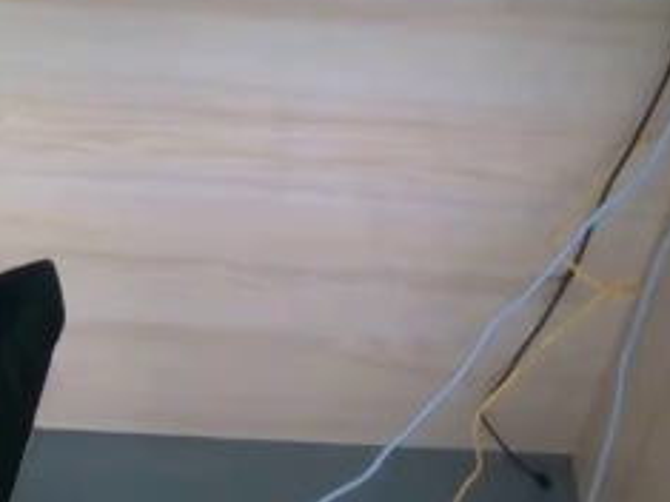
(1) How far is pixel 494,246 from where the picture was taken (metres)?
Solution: approximately 1.023 m
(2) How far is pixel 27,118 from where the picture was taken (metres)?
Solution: approximately 0.936 m
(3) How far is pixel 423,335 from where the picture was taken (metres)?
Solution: approximately 1.119 m
